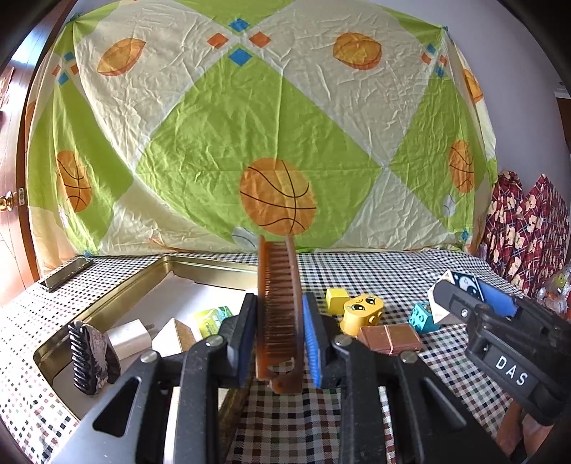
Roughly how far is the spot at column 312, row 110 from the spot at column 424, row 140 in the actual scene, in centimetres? Roughly 29.8 centimetres.
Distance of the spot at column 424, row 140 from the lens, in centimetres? 41.0 centimetres from the camera.
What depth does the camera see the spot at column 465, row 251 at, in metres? The depth is 0.503 metres.
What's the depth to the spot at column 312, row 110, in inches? 14.6 inches or so.
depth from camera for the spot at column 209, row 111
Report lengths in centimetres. 34.6 centimetres from the camera.
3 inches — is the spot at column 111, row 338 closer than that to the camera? no
